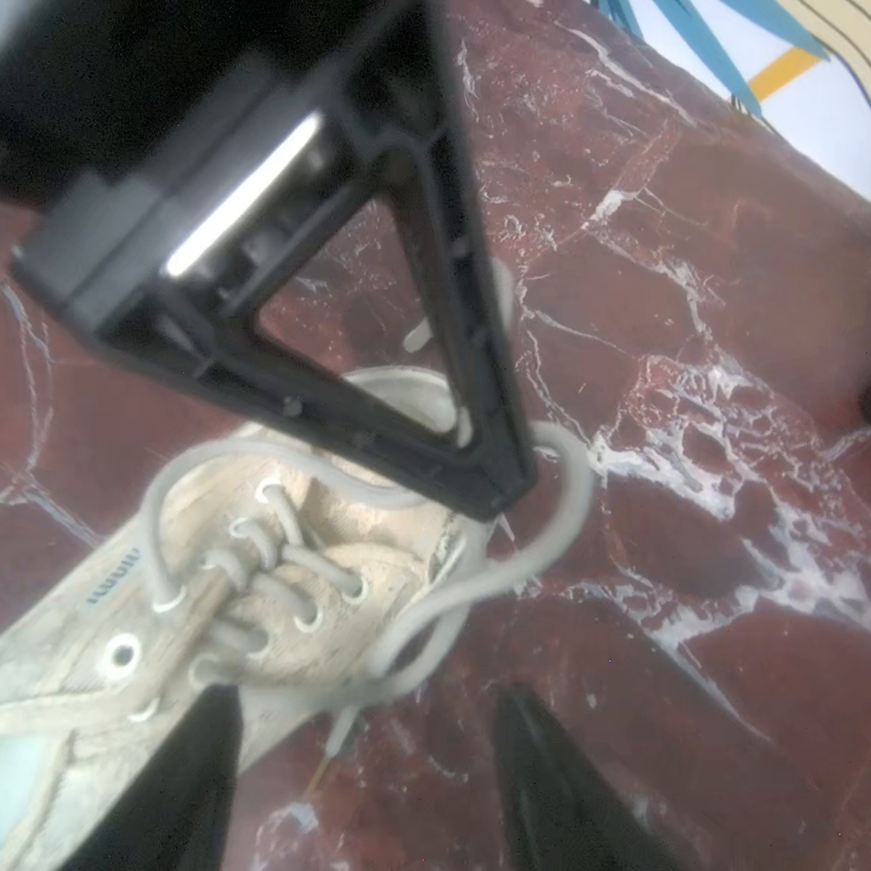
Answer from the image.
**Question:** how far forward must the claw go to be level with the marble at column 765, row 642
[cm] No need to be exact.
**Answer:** Estimated 9 cm.

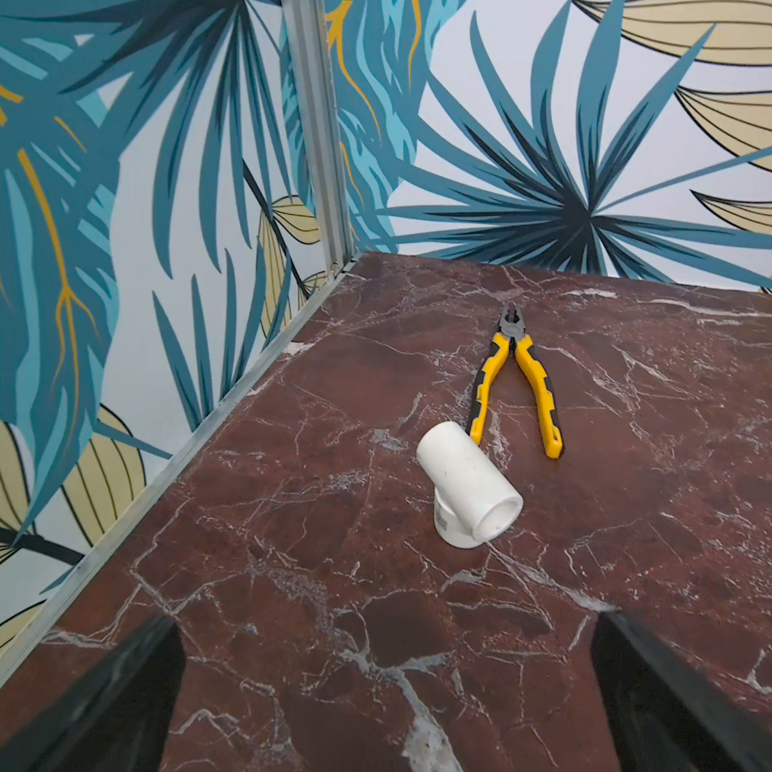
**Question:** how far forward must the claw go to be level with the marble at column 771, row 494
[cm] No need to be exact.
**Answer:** Estimated 16 cm.

